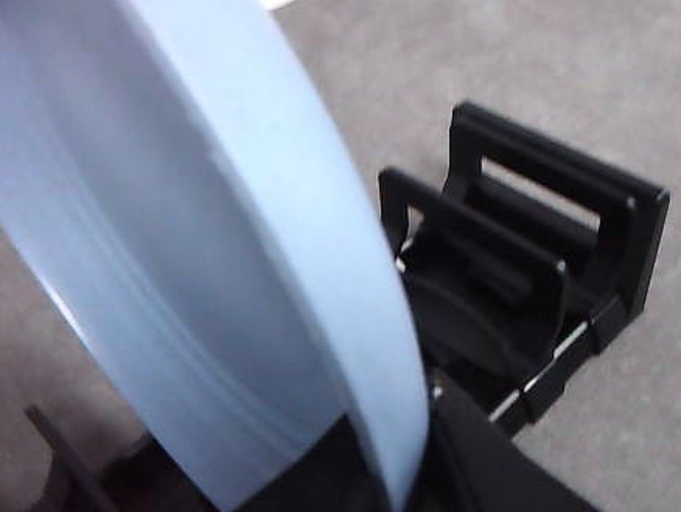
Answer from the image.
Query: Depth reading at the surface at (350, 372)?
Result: around 0.083 m
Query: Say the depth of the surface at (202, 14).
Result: around 0.072 m
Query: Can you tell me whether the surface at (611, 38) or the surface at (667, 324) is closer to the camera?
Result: the surface at (667, 324)
